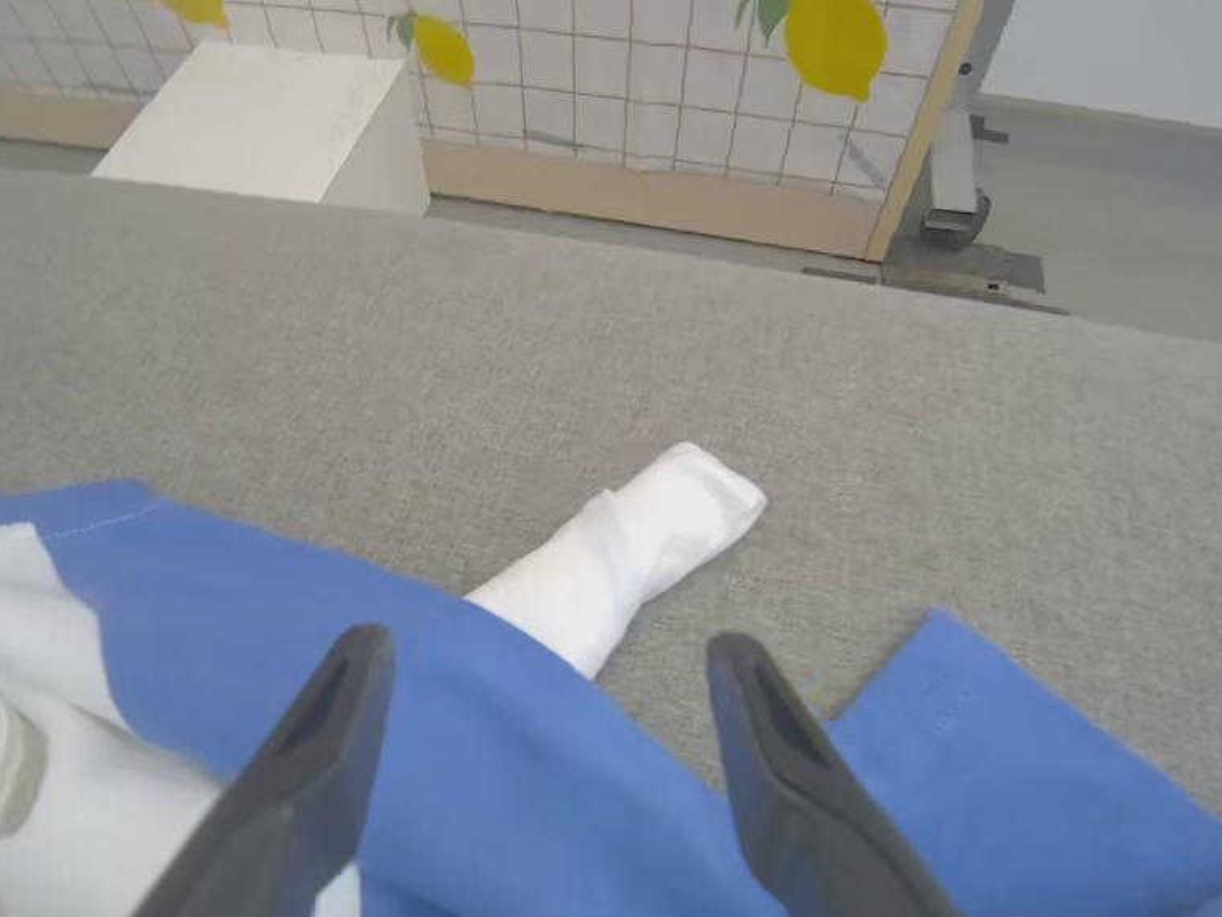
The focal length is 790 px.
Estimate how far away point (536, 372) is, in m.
0.245
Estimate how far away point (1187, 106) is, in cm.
69.3
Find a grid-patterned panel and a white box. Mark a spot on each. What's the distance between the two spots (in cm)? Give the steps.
Grid-patterned panel: pixel (619, 65), depth: about 64.8 cm
White box: pixel (264, 127), depth: about 66.9 cm
Gap across the image: about 30.4 cm
Depth gap = 66.9 - 64.8 = 2.1 cm
Total distance = sqrt(gap across the image^2 + depth gap^2) = sqrt(30.4^2 + 2.1^2) = 30.5 cm
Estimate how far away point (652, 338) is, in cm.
25.3
